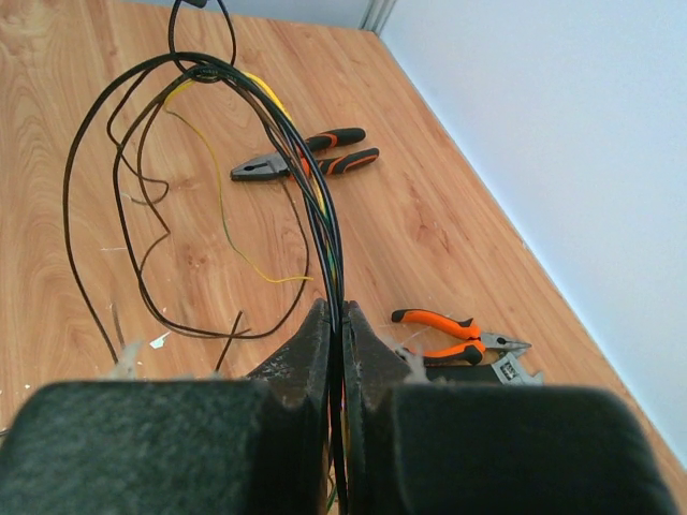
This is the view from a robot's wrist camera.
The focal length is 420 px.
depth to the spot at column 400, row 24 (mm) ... 744
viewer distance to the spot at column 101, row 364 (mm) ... 306
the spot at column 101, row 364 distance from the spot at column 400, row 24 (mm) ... 720
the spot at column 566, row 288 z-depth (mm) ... 562
